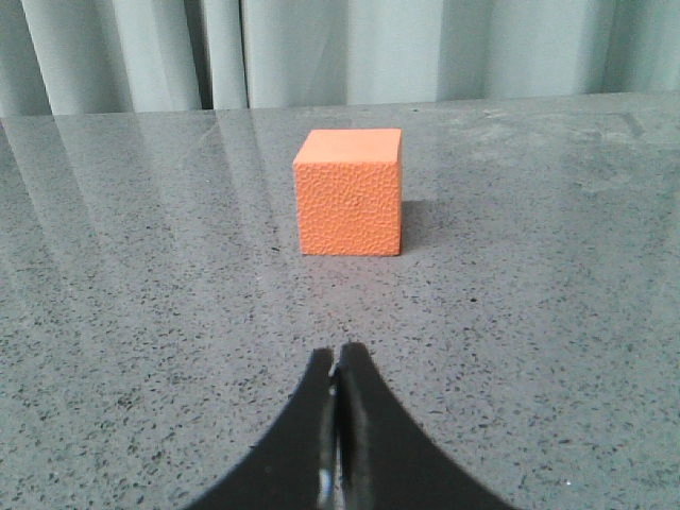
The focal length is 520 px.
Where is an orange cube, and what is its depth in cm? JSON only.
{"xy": [347, 169], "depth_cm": 28.8}
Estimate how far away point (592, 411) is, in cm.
20.1
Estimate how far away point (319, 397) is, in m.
0.09
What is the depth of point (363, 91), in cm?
64.5
